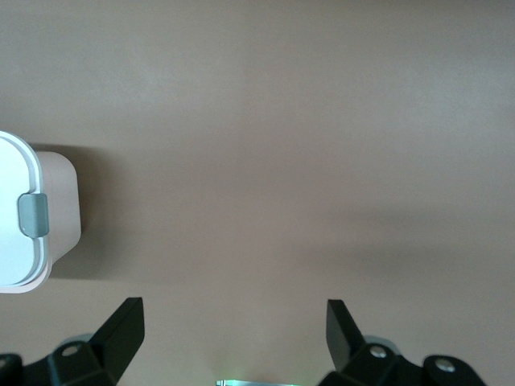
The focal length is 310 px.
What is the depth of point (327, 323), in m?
0.151
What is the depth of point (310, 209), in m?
0.601
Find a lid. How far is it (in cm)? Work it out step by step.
Pixel: (24, 208)
Endpoints: (24, 141), (24, 283)
Size in the image = 283 − 141 = 142 px
True size ≈ 21.4 cm
Distance = focal length × true size / size in the image = 310 × 21.4 / 142 = 46.7 cm
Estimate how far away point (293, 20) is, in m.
0.534
